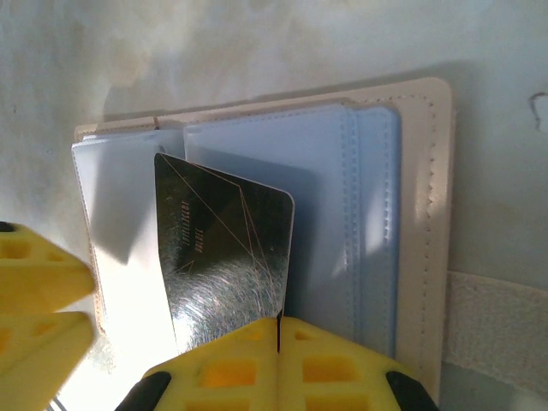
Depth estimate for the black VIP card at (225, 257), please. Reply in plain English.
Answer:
Seen from the camera, the black VIP card at (225, 257) lies at a depth of 3.8 inches.
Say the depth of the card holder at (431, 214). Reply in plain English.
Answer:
From the viewpoint of this photo, the card holder at (431, 214) is 3.0 inches away.
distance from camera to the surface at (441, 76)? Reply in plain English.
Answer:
The depth of the surface at (441, 76) is 2.9 inches.
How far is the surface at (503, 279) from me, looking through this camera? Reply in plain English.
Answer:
The surface at (503, 279) has a depth from the camera of 2.8 inches.
